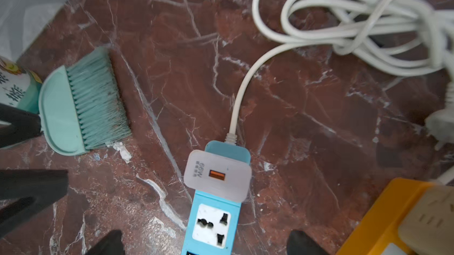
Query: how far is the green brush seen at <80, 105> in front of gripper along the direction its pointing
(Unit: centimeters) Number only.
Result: 17.1
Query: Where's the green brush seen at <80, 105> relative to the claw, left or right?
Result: left
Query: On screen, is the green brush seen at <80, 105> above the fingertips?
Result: yes
